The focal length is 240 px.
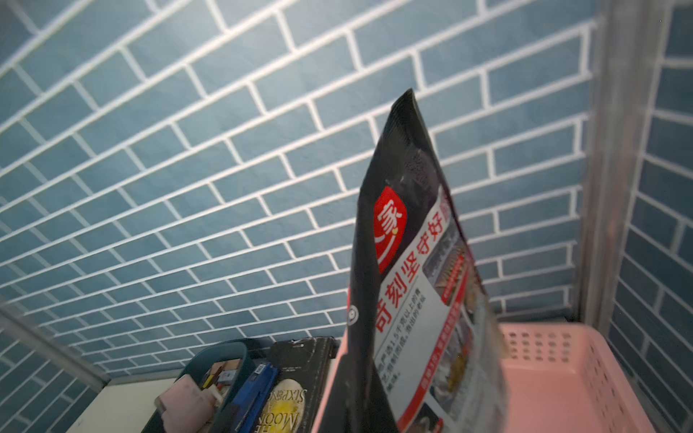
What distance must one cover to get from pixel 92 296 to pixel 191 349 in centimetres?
23.7

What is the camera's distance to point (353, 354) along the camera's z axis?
63mm

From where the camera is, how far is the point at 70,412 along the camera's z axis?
65.5 centimetres

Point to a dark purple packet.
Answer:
[413,270]

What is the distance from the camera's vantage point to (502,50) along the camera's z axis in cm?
24.1

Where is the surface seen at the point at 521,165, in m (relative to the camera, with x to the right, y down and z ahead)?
(0.209, -0.068, 0.297)

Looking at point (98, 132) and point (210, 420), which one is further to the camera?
point (210, 420)

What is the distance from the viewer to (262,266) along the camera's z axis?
445 mm

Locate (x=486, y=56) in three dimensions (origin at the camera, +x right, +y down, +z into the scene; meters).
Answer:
(0.138, -0.158, 0.245)

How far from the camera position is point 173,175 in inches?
14.45

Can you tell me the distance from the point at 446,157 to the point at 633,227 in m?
0.220

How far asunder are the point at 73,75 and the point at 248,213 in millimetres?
259

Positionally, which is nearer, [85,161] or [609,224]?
[609,224]

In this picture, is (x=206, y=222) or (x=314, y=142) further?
(x=206, y=222)

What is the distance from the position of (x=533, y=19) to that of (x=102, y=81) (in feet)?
1.602

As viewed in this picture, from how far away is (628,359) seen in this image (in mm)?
341

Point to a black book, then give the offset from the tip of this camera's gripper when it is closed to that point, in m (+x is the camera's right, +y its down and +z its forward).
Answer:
(299, 375), offset (-0.098, 0.221, 0.376)

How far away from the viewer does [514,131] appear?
27.8 centimetres

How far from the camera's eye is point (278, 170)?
342 millimetres
